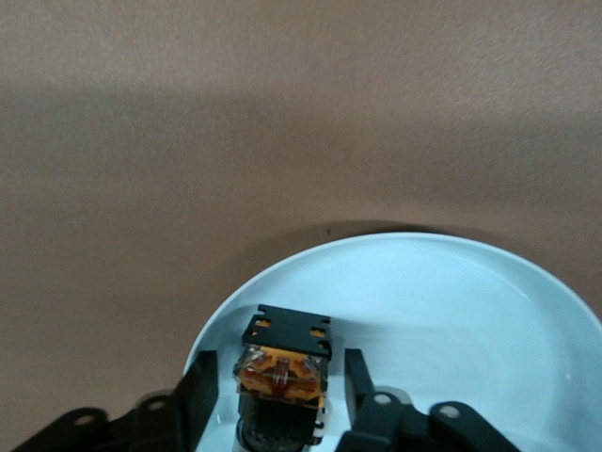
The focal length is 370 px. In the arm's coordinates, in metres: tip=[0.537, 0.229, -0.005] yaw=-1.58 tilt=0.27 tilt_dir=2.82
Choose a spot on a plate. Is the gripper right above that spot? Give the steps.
Plate: pixel (452, 317)
Going straight down, the gripper lands at: (281, 368)
Offset right in the image ≈ 0.075 m
Offset up in the image ≈ 0.026 m
Image right, in the arm's axes = (cos(yaw), sin(yaw)) = (cos(-1.58), sin(-1.58)) = (-0.009, -1.000)
Image up, in the arm's axes = (-sin(yaw), cos(yaw)) = (1.000, -0.009)
Move = offset right × image right + offset up × image up = 0.075 × (-0.009, -1.000) + 0.026 × (1.000, -0.009) = (0.025, -0.075) m
New position = tip + move = (0.537, 0.229) + (0.025, -0.075) = (0.562, 0.154) m
Length of the move = √(0.025² + (-0.075)²) = 0.079 m
Lined up (within 0.02 m)? 0.079 ≥ 0.02, so no
